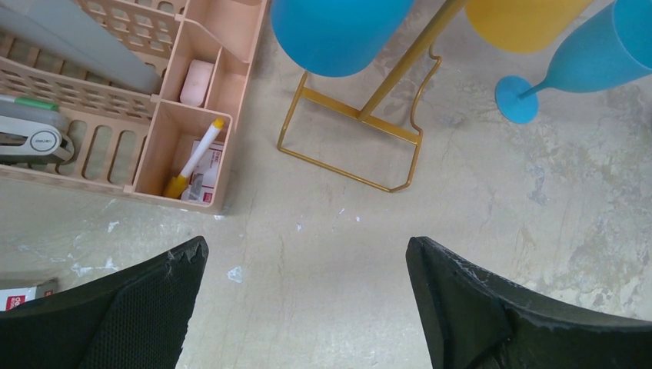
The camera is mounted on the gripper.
Operator: If this image were spun half a turn, would the gripper appear left of the stapler near x=34, y=144?
Robot: yes
Operator: Dragging the stapler near x=34, y=144 to the left in the image: toward the centre or away from the centre?
Robot: away from the centre
Operator: Suppose the lens faces north horizontally: is the small white box near x=197, y=194 more to the east or west of the image centre?
Robot: west
